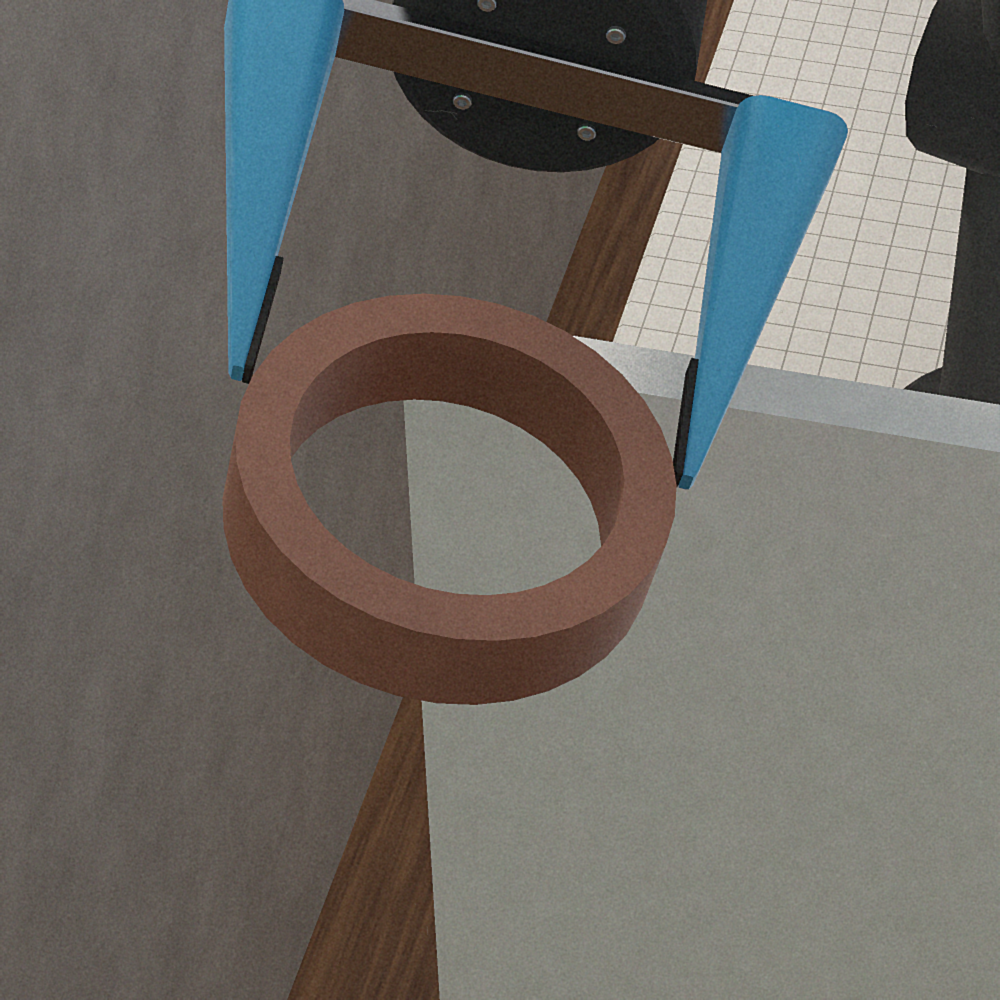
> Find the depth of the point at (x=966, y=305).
1005 millimetres, roughly.
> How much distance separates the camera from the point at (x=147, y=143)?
1276 millimetres from the camera.
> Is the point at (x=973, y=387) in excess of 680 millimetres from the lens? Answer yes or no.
Yes.
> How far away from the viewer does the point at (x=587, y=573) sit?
Roughly 620 millimetres.
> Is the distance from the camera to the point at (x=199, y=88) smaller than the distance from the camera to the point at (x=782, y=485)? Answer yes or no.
No.
